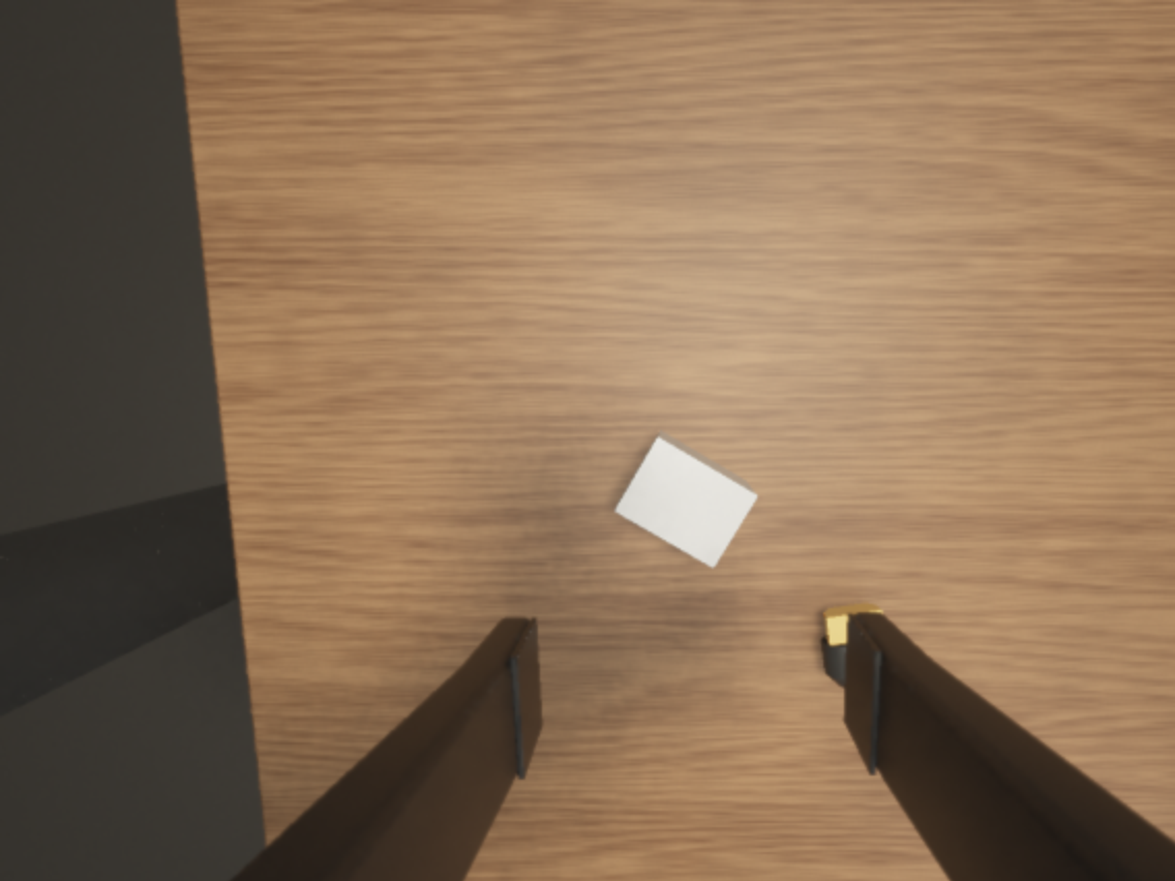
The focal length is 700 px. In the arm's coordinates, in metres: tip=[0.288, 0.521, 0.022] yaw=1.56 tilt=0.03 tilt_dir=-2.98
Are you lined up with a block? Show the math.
Block: at (685, 499)
Going straight down, the gripper lands at: (682, 544)
Offset right in the image ≈ 0.001 m
Offset up in the image ≈ 0.015 m
Image right, in the arm's axes = (cos(yaw), sin(yaw)) = (cos(1.56), sin(1.56)) = (0.011, 1.000)
Image up, in the arm's axes = (-sin(yaw), cos(yaw)) = (-1.000, 0.011)
Move = offset right · image right + offset up · image up = 0.001 · (0.011, 1.000) + 0.015 · (-1.000, 0.011) = (-0.015, 0.001) m
New position = tip + move = (0.288, 0.521) + (-0.015, 0.001) = (0.273, 0.522) m
Distance to move = √((-0.015)² + 0.001²) = 0.015 m
Lined up (within 0.02 m)? 0.015 < 0.02, so yes
